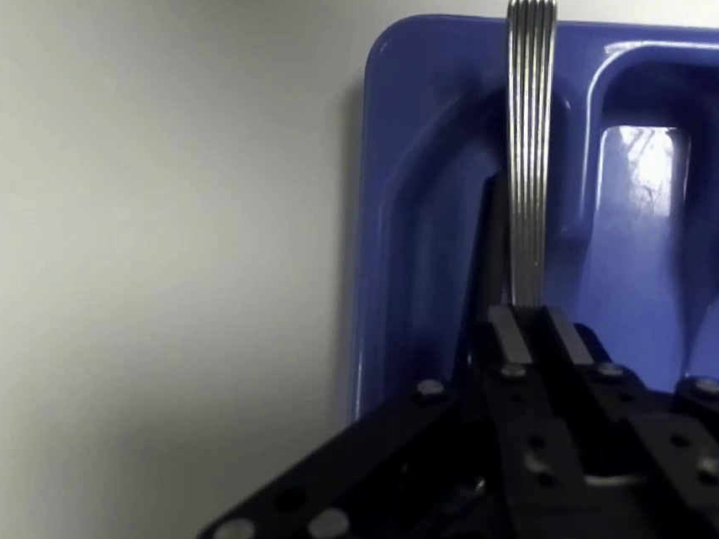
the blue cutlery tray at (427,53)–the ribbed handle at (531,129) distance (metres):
0.055
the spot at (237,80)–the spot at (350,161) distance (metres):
0.058
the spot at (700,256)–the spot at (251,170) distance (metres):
0.186
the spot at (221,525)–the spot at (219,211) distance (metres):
0.179
